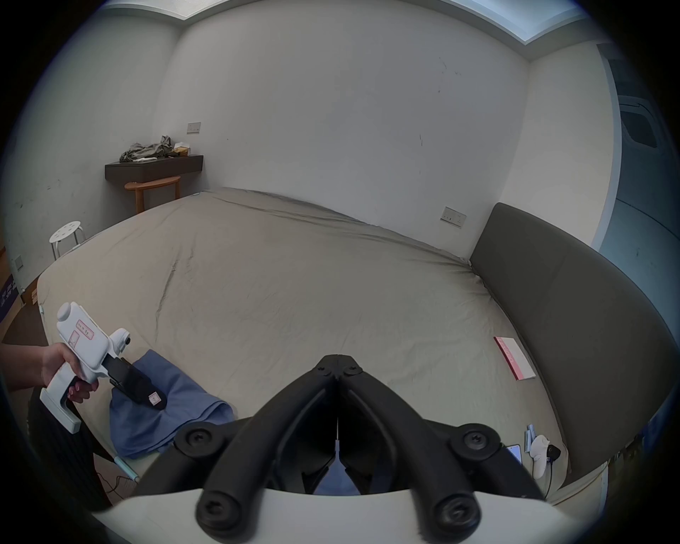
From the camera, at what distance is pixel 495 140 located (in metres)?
0.886

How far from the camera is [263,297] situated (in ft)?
1.678

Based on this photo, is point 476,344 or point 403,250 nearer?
point 476,344

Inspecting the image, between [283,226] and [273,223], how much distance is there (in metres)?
0.054

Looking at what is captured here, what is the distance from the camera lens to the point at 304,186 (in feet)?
4.244

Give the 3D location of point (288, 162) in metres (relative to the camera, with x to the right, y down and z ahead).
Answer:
(-0.359, -0.759, 1.223)

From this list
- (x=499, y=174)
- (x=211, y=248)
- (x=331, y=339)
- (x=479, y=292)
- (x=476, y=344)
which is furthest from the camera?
(x=499, y=174)

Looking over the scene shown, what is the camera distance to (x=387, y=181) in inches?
46.84

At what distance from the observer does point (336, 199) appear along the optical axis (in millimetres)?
1304

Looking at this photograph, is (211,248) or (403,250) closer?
(211,248)

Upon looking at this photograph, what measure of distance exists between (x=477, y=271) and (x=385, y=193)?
80.9 centimetres

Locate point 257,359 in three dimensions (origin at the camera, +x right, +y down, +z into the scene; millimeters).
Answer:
(-167, 176, 361)

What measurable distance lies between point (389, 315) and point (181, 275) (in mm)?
642

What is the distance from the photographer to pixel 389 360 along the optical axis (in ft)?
1.453

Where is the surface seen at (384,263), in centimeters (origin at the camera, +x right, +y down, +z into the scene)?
(19.5, -4.1, 87.7)

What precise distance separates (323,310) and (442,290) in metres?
0.566

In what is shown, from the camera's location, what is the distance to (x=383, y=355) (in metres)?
0.455

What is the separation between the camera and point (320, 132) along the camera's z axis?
1.096 metres

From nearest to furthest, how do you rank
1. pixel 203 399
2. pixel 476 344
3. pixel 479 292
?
pixel 203 399
pixel 476 344
pixel 479 292

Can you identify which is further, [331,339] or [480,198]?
[480,198]

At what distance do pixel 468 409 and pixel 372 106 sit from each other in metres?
1.505

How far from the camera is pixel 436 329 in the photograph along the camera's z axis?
1.912 ft

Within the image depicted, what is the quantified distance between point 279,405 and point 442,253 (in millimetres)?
1411
